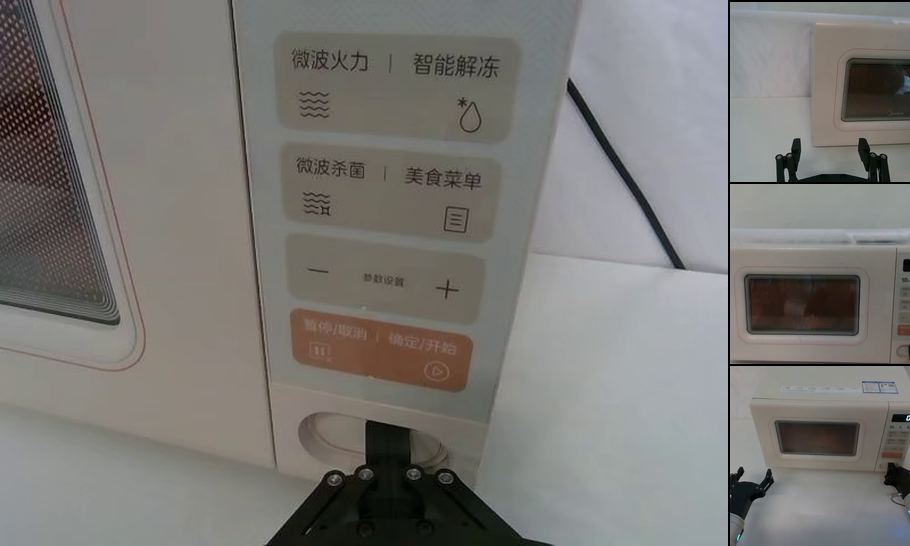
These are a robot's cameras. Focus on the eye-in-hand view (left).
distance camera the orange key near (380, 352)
14.5 cm
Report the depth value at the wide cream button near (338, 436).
18.0 cm
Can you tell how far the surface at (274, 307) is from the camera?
14.7 cm
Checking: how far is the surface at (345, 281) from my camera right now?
13.5 cm
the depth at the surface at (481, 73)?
10.1 cm
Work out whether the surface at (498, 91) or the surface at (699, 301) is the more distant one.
the surface at (699, 301)
